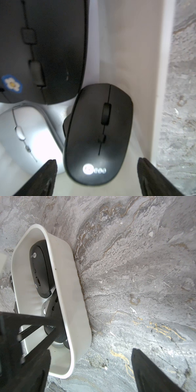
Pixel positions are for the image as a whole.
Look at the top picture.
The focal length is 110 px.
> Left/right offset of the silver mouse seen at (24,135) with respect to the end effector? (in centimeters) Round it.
In the left-right direction, the silver mouse seen at (24,135) is displaced from the claw by 8 centimeters to the left.
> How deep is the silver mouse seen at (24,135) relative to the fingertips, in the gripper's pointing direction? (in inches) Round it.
For the fingertips to be even with the silver mouse seen at (24,135), the arm must advance 1 inch.
